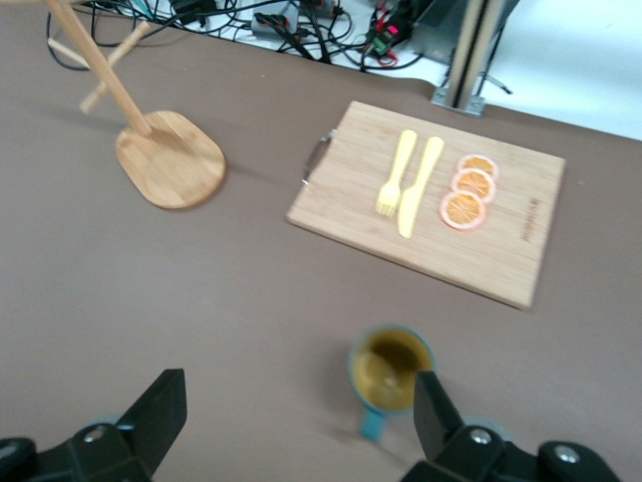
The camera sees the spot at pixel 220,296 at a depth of 51.5 cm.
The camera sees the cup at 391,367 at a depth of 41.9 cm.
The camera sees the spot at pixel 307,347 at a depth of 47.6 cm.
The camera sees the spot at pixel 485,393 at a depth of 43.8 cm.
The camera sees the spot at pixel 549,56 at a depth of 68.0 cm.
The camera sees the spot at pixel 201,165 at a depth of 60.6 cm.
